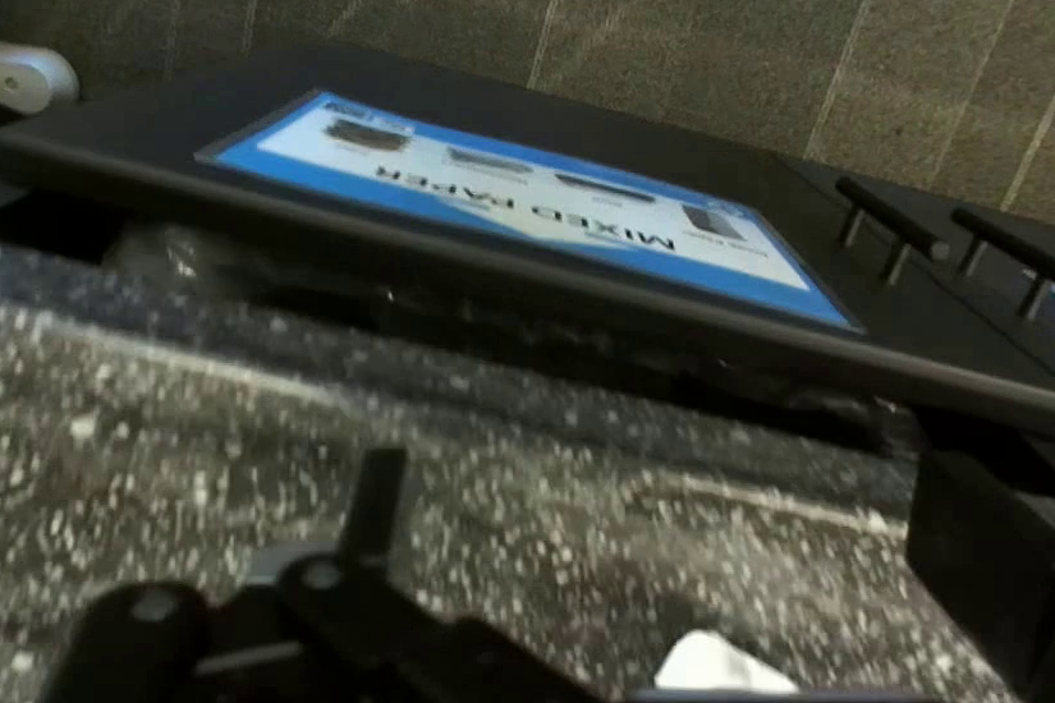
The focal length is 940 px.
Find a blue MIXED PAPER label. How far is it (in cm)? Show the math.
Position in the image: (343, 150)
Edges: (261, 128), (804, 270)
Size in pixels = √((804 - 261)² + (270 - 128)²) = 561 px
Physical size ≈ 27.8 cm
Distance from the camera = focal length · physical size / size in pixels = 940 · 27.8 / 561 = 46.6 cm
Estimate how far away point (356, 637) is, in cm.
10.2
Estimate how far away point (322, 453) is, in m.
0.210
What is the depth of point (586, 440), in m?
0.209
